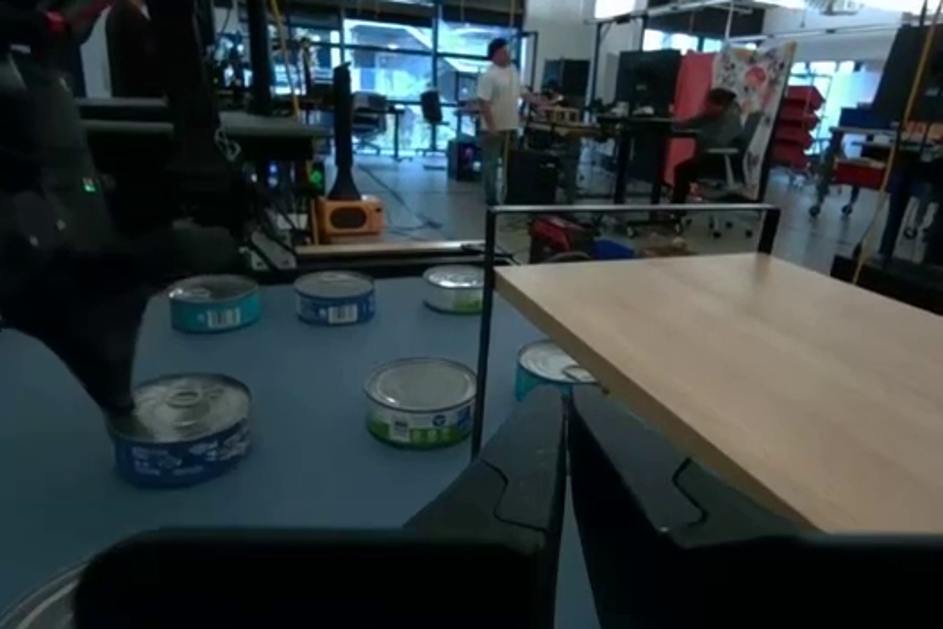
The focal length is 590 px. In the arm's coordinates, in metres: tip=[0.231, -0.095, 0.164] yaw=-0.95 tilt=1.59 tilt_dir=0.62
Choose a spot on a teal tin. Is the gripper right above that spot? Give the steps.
Teal tin: at (547, 367)
Going straight down, the gripper lands at: (547, 563)
Error right in the picture: about 0.030 m
Error up in the picture: about 0.334 m
Picture right, in the arm's axes = (cos(yaw), sin(yaw)) = (cos(-0.95), sin(-0.95)) = (0.582, -0.813)
Picture up, in the arm's axes = (-sin(yaw), cos(yaw)) = (0.813, 0.582)
Move = error right * picture right + error up * picture up = 0.030 * (0.582, -0.813) + 0.334 * (0.813, 0.582) = (0.289, 0.170) m
New position = tip + move = (0.231, -0.095) + (0.289, 0.170) = (0.520, 0.075) m
Length of the move = sqrt(0.289^2 + 0.170^2) = 0.335 m
Lined up (within 0.02 m)? 0.335 >= 0.02, so no
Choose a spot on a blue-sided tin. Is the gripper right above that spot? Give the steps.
Blue-sided tin: at (183, 438)
Going straight down, the gripper lands at: (547, 563)
Error right in the picture: about -0.198 m
Error up in the picture: about 0.205 m
Picture right, in the arm's axes = (cos(yaw), sin(yaw)) = (cos(-0.95), sin(-0.95)) = (0.582, -0.813)
Picture up, in the arm's axes = (-sin(yaw), cos(yaw)) = (0.813, 0.582)
Move = error right * picture right + error up * picture up = -0.198 * (0.582, -0.813) + 0.205 * (0.813, 0.582) = (0.051, 0.280) m
New position = tip + move = (0.231, -0.095) + (0.051, 0.280) = (0.282, 0.185) m
Length of the move = sqrt(0.051^2 + 0.280^2) = 0.285 m
Lined up (within 0.02 m)? 0.285 >= 0.02, so no
